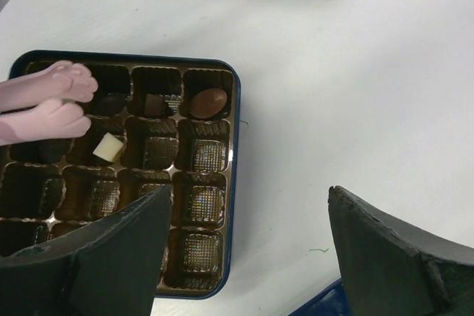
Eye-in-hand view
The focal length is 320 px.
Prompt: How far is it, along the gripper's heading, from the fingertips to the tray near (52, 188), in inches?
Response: 2.8 inches

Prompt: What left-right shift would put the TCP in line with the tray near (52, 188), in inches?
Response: Left: 6.8 inches

